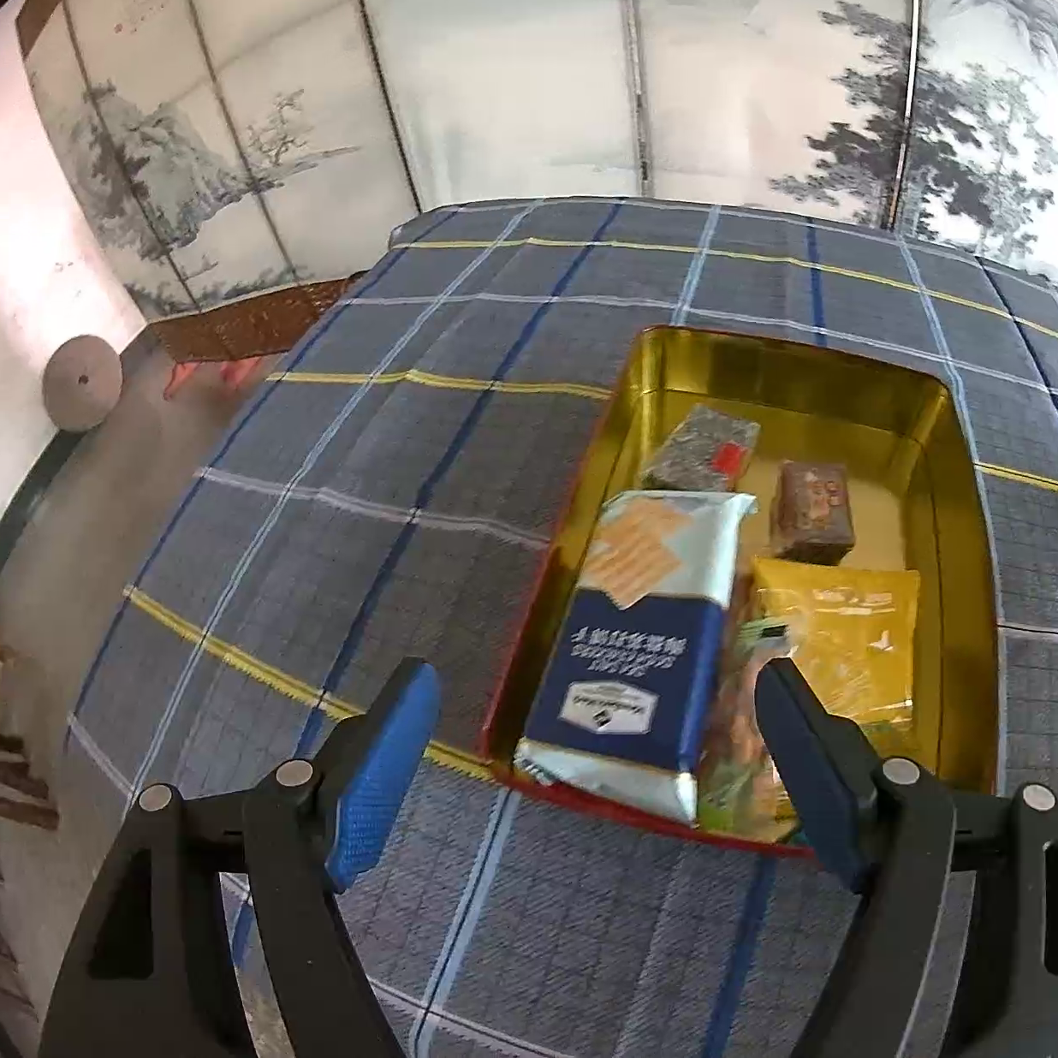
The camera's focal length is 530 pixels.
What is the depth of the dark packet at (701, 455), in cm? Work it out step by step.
Actual size ≈ 4.1 cm
Opposite edges: (662, 443), (745, 470)
Apparent size = √((745 - 662)² + (470 - 443)²) = 87 px
Distance from the camera = focal length · actual size / apparent size = 530 · 4.1 / 87 = 25.0 cm
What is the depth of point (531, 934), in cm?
15.2
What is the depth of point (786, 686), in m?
0.10
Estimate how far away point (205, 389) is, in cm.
155.8
